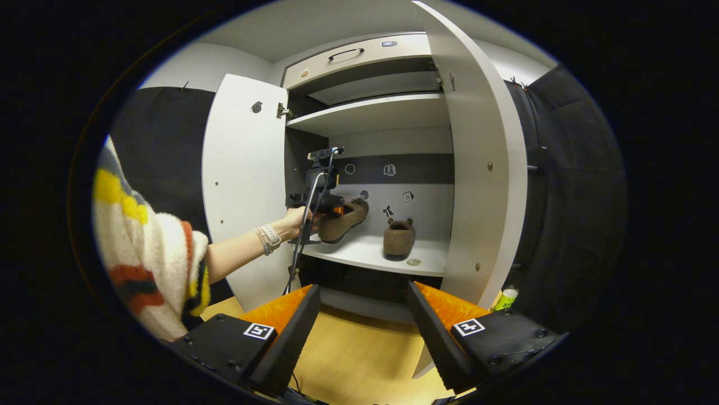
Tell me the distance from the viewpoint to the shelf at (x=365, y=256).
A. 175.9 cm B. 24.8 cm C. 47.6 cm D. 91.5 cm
C. 47.6 cm
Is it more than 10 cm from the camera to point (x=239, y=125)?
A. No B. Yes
B. Yes
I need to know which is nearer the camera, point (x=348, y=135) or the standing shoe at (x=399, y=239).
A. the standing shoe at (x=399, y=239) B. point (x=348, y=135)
A. the standing shoe at (x=399, y=239)
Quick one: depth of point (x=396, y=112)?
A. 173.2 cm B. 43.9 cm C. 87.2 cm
B. 43.9 cm
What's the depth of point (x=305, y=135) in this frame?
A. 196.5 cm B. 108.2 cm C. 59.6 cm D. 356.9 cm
C. 59.6 cm
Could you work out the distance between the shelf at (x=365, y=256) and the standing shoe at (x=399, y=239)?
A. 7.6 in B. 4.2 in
B. 4.2 in
